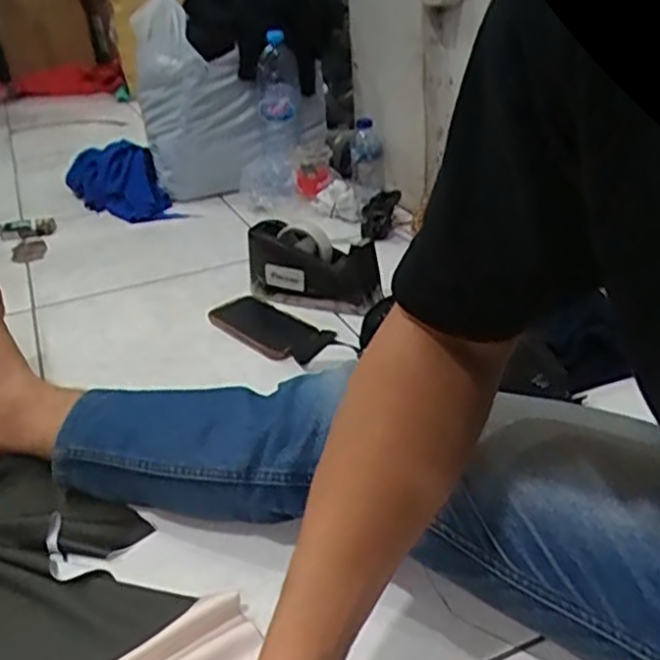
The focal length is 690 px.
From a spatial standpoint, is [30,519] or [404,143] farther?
[404,143]

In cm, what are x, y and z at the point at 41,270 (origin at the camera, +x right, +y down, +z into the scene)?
(-48.9, -10.1, 116.9)

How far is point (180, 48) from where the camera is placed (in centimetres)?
124.7

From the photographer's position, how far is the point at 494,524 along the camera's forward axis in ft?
1.55

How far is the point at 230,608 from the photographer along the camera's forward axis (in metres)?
0.54

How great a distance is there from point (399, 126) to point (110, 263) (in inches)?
21.96

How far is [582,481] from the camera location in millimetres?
459

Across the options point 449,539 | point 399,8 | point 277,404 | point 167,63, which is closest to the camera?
point 449,539

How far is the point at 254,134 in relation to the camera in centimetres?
134.3

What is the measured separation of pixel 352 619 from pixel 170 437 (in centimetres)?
27.4

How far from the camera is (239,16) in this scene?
4.179 feet

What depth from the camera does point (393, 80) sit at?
1.20 meters

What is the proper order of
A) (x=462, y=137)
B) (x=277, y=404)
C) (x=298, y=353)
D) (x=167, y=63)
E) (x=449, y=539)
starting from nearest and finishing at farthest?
1. (x=462, y=137)
2. (x=449, y=539)
3. (x=277, y=404)
4. (x=298, y=353)
5. (x=167, y=63)

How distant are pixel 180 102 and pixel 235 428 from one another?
908mm

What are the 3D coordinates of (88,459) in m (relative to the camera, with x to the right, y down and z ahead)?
(-0.226, 0.121, 0.646)

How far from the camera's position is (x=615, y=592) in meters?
0.42

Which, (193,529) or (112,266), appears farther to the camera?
(112,266)

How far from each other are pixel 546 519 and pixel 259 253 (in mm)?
625

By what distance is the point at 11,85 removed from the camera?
242.2 cm

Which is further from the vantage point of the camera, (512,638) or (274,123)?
(274,123)

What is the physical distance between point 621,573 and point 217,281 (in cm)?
77.3

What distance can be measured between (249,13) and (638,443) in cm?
111.9

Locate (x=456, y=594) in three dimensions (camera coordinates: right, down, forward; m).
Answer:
(0.101, 0.213, 0.553)
